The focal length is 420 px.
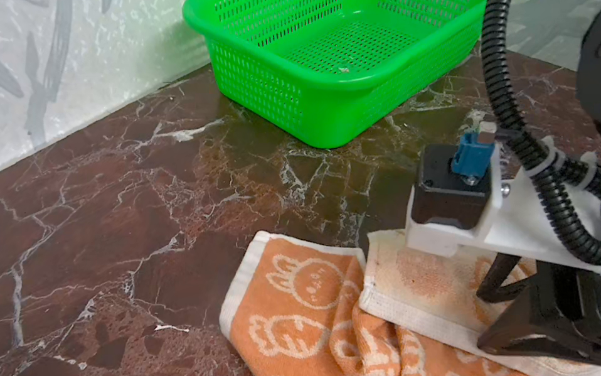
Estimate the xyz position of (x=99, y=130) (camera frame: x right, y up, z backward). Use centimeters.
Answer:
(-24.0, 6.3, -48.9)

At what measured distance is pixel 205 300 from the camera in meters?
0.33

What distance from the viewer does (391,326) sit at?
300 mm

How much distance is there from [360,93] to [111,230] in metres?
0.26

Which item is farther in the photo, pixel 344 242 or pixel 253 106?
pixel 253 106

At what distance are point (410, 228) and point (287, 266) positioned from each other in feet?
0.49

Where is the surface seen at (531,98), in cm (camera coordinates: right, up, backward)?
(27.3, 9.4, -58.3)

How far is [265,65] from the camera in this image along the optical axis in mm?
426

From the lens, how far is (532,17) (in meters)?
0.71

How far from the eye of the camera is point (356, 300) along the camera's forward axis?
0.32 meters

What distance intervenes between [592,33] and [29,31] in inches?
19.38

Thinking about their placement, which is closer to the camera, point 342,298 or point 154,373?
point 154,373

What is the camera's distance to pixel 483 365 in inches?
12.08

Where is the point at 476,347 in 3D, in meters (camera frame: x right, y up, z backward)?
(0.118, -0.103, -0.298)

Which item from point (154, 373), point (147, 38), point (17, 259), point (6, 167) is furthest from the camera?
point (147, 38)

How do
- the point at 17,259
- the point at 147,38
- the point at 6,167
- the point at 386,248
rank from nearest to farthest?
the point at 386,248, the point at 17,259, the point at 6,167, the point at 147,38

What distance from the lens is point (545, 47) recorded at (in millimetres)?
704

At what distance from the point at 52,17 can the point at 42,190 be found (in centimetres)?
18.6

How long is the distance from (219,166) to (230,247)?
11.1 centimetres

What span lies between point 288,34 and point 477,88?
0.851 feet

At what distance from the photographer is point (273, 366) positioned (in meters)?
0.28

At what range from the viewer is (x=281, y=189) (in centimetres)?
43.7

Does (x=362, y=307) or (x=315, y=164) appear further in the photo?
(x=315, y=164)
